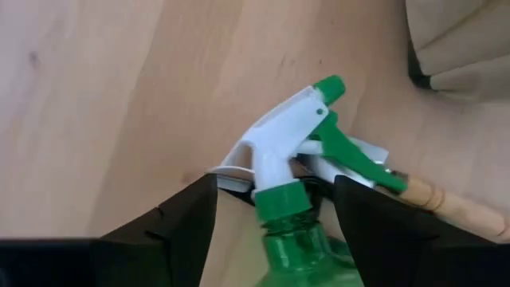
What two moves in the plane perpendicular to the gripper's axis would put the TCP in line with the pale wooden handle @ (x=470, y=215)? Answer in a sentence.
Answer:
To center the pale wooden handle @ (x=470, y=215) on the tool axis, the gripper moves 137mm right and 52mm down.
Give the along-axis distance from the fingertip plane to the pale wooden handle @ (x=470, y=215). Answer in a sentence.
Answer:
Measured along the approach axis, the fingertips are short of the pale wooden handle @ (x=470, y=215) by 50mm.
